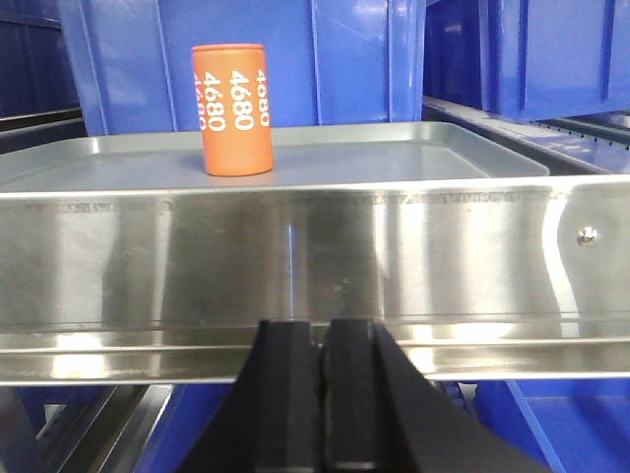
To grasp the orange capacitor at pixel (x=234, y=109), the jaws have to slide left.
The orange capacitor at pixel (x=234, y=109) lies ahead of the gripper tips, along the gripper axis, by 21 centimetres.
